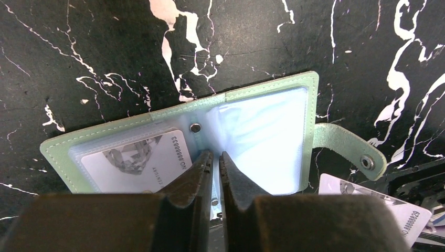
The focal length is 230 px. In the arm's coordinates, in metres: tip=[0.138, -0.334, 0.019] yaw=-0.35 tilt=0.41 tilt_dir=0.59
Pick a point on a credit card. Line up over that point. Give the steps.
Credit card: pixel (407, 214)
Where the gripper would land: (214, 154)
Gap right in the image ≈ 0.090 m
Gap up in the image ≈ -0.008 m
Image right, in the arm's axes = (cos(yaw), sin(yaw)) = (cos(-0.35), sin(-0.35)) = (0.939, -0.343)
Image up, in the arm's axes = (-sin(yaw), cos(yaw)) = (0.343, 0.939)
Move = gap right * image right + gap up * image up = 0.090 * (0.939, -0.343) + (-0.008) * (0.343, 0.939) = (0.082, -0.038) m
Target = tip + move = (0.138, -0.334) + (0.082, -0.038) = (0.220, -0.372) m
Length of the move = sqrt(0.082^2 + (-0.038)^2) = 0.090 m
Lined up already (within 0.02 m)? 0.090 >= 0.02, so no
